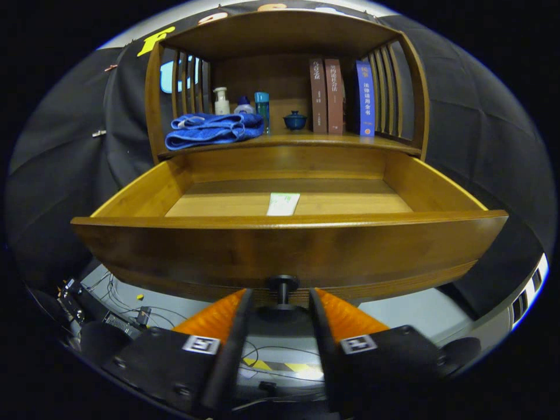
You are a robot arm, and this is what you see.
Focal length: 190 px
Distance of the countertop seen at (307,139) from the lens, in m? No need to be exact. 0.30
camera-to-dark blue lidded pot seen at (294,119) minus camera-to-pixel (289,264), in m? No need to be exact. 0.35
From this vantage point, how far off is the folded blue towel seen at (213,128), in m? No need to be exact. 0.31
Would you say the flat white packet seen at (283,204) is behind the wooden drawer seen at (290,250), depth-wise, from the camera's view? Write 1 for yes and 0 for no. 1
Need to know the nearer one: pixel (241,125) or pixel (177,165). pixel (241,125)
